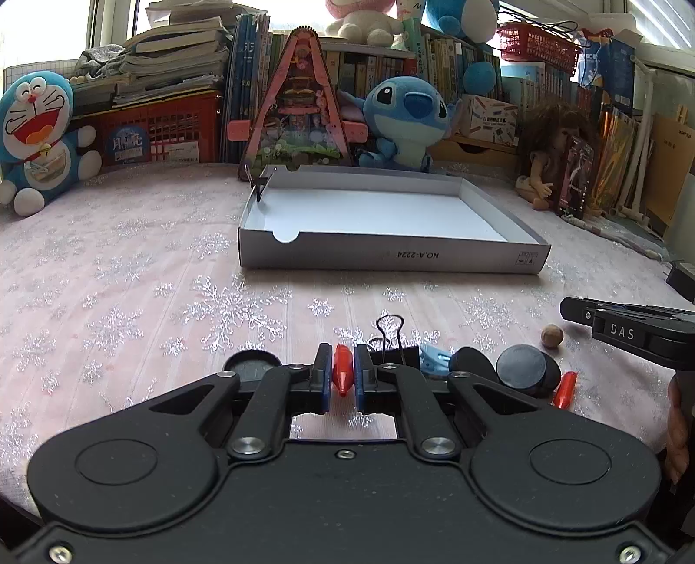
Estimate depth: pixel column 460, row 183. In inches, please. 19
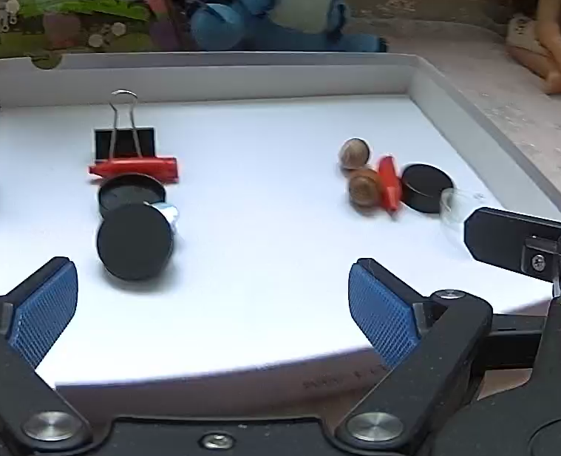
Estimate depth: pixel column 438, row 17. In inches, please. 20
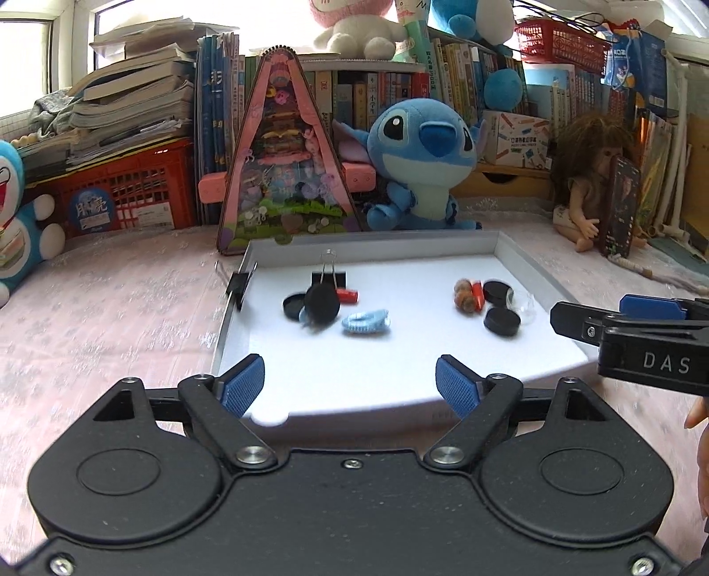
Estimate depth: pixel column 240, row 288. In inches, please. 10
